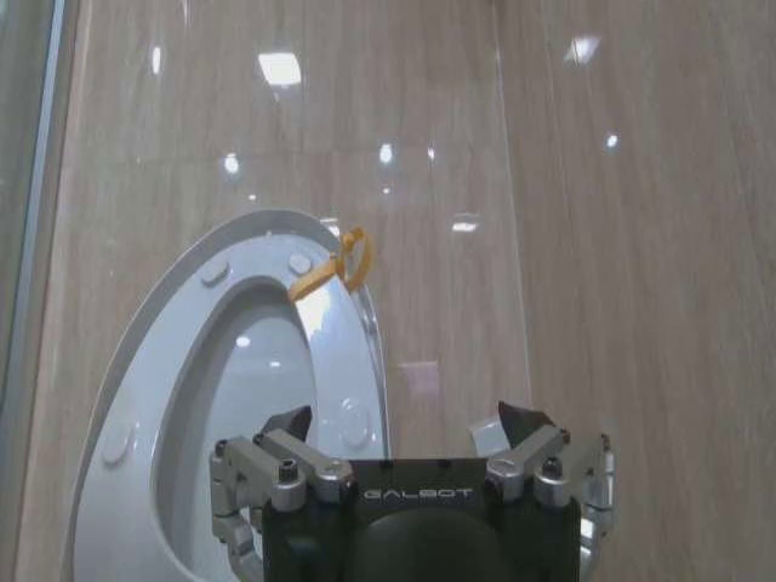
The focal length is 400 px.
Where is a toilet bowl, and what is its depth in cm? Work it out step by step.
Location: (220, 354)
Opposite edges: (100, 395), (383, 395)
Size in the image = 383 − 100 = 283 px
True size ≈ 37.3 cm
Distance = focal length × true size ÷ size in the image = 400 × 37.3 ÷ 283 = 52.7 cm
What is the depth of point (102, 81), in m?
0.97
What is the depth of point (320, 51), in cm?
98.3
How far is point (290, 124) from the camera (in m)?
0.95
